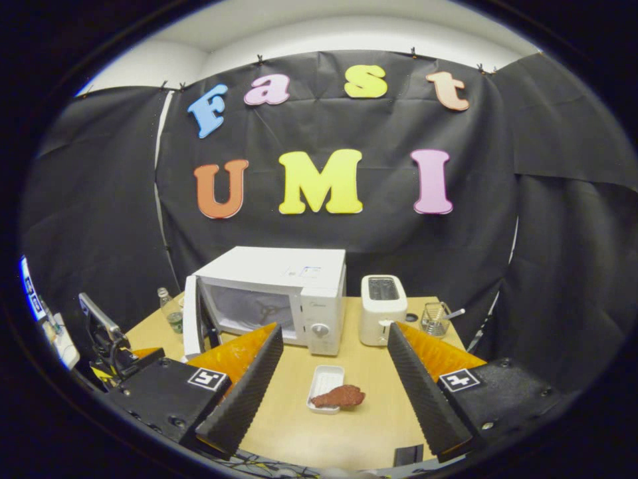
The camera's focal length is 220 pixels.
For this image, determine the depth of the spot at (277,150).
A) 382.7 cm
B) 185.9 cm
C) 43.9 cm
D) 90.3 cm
D

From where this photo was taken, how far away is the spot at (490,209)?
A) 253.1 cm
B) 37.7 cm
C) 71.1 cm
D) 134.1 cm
C

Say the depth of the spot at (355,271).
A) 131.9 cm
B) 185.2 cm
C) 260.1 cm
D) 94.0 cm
D

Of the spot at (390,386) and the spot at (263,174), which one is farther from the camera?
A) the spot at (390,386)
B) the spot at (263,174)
B

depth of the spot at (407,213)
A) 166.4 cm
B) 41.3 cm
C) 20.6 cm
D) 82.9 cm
D

